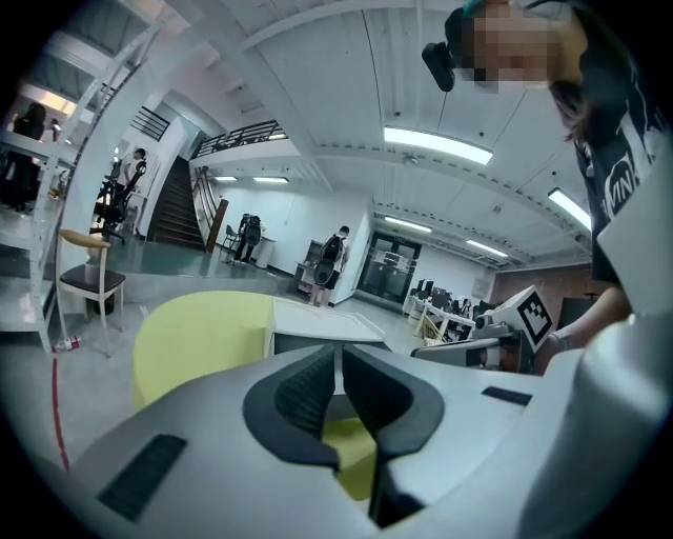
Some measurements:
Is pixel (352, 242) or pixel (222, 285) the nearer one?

It's pixel (222, 285).

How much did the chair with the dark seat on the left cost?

I can't tell the chair's price from this photo.

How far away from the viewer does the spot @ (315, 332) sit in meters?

It's 0.28 m away.

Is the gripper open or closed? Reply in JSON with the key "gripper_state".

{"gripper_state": "closed"}

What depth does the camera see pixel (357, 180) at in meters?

3.31 m.

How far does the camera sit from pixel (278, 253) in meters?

Its depth is about 4.00 m.

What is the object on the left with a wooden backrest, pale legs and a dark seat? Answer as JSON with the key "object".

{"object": "chair"}

